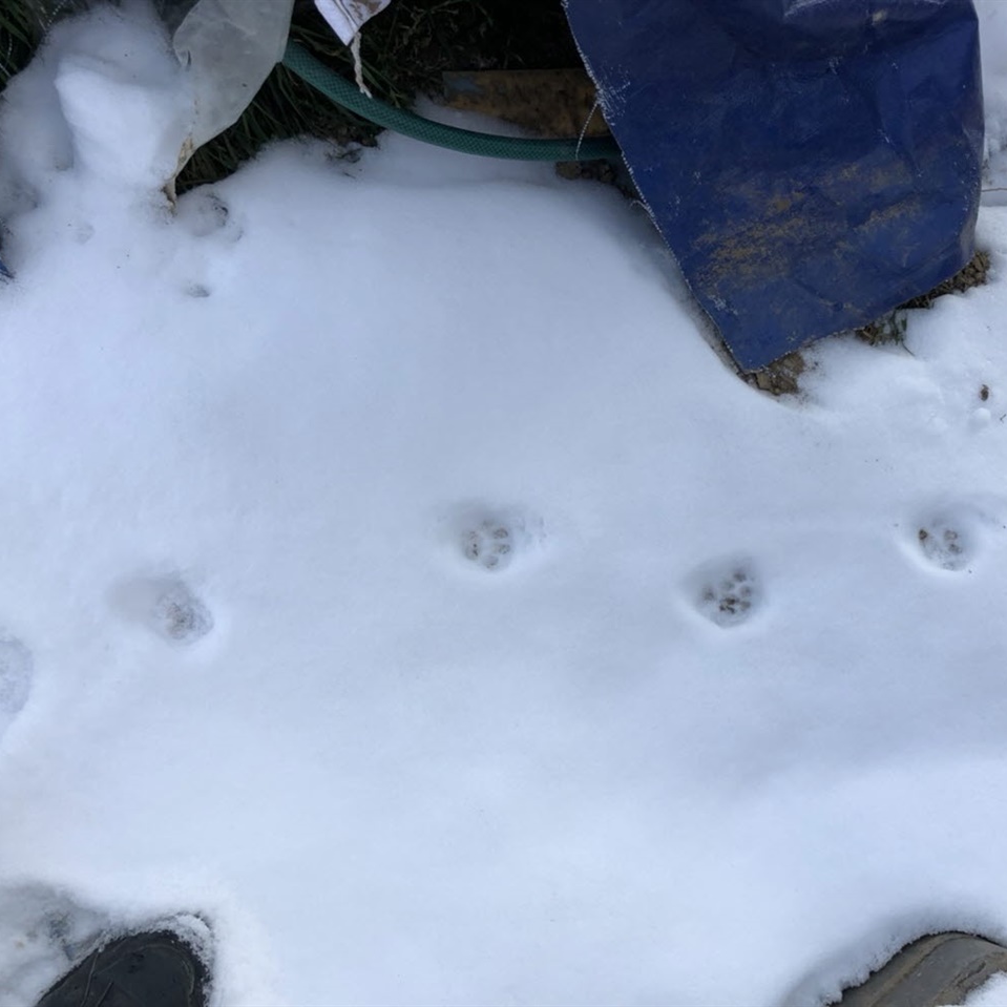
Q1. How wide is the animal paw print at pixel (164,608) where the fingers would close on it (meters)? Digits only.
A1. 0.036

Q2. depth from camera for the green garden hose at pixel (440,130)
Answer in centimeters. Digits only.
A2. 65.8

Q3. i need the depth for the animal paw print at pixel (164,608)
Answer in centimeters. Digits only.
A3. 64.6

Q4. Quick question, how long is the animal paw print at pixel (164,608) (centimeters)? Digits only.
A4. 6.1

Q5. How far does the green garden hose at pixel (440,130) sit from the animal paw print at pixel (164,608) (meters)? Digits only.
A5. 0.318

